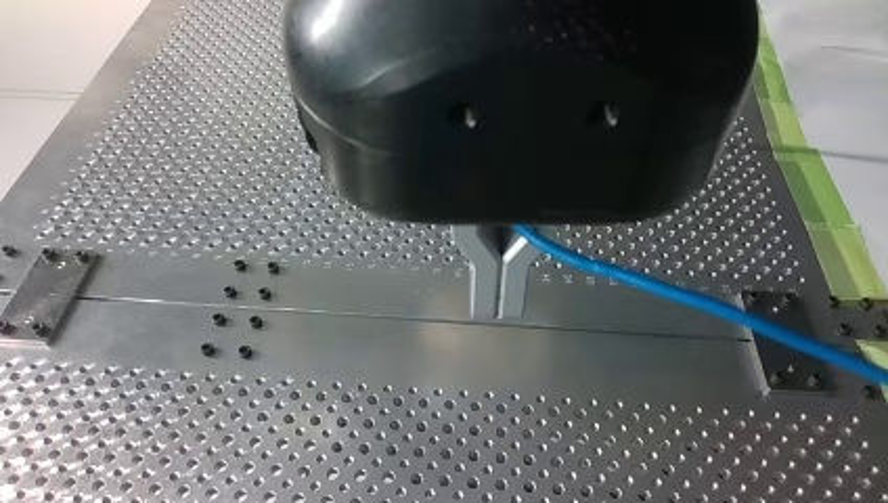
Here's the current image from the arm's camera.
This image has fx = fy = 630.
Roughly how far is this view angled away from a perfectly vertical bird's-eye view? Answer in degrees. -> 42
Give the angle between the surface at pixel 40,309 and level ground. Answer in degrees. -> 2
